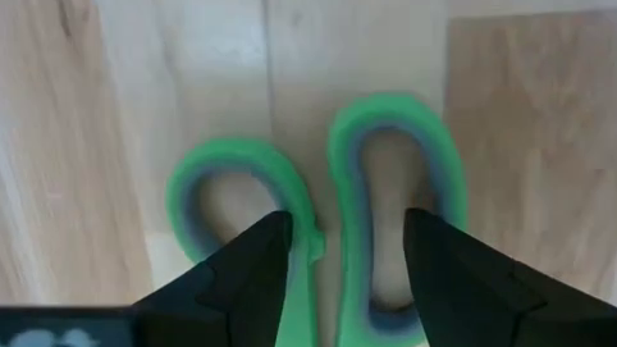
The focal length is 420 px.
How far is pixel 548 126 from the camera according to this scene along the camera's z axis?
0.318 feet

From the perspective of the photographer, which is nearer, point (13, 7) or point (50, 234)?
point (13, 7)

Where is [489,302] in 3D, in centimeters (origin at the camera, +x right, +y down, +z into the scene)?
(2.9, 2.0, 6.6)

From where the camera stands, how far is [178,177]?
11.4 cm

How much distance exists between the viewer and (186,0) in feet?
0.323

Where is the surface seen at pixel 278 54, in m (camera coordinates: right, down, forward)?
(-0.007, -0.029, 0.100)

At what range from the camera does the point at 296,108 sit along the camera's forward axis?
0.104 metres

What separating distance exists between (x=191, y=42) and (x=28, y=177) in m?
0.067

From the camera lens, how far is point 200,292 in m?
0.065

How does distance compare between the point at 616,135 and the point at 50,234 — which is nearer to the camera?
the point at 616,135

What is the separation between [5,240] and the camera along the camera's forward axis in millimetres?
132

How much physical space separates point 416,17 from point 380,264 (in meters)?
0.065

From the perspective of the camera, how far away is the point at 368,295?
11.7cm

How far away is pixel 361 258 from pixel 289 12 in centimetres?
6.6

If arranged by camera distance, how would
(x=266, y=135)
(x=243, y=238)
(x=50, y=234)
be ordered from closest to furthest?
(x=243, y=238)
(x=266, y=135)
(x=50, y=234)

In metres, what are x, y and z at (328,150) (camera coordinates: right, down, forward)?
(0.005, -0.006, 0.107)

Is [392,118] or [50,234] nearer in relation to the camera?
[392,118]

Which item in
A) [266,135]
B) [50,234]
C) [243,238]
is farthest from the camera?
[50,234]

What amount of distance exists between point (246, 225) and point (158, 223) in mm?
27

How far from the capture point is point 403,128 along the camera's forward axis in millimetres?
101

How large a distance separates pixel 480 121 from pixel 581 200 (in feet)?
0.108

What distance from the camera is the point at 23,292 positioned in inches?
5.49

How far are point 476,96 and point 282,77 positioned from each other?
0.154 feet
